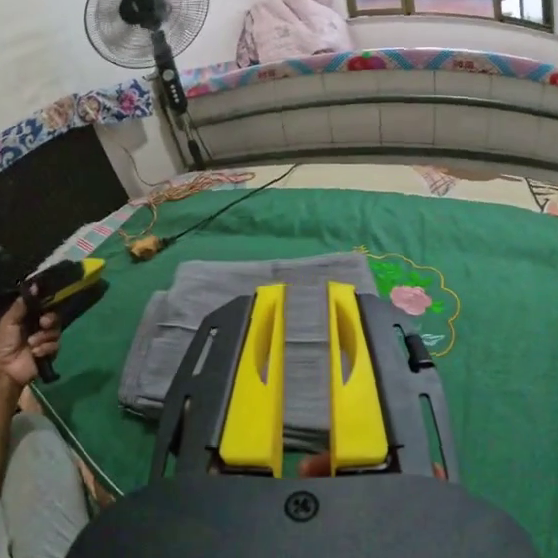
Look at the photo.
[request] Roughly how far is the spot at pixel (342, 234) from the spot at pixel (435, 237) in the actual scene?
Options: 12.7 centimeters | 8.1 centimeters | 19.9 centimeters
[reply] 19.9 centimeters
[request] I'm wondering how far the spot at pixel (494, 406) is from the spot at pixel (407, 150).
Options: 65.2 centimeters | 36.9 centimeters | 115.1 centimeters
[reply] 115.1 centimeters
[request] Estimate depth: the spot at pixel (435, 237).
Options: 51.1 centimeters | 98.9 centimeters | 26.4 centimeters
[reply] 51.1 centimeters
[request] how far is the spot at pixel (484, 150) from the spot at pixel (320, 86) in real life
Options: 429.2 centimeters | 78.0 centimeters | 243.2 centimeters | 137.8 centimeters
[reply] 78.0 centimeters
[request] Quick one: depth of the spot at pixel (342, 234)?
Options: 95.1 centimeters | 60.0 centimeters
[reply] 60.0 centimeters
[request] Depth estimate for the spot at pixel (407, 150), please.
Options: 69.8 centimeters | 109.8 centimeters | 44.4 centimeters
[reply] 109.8 centimeters
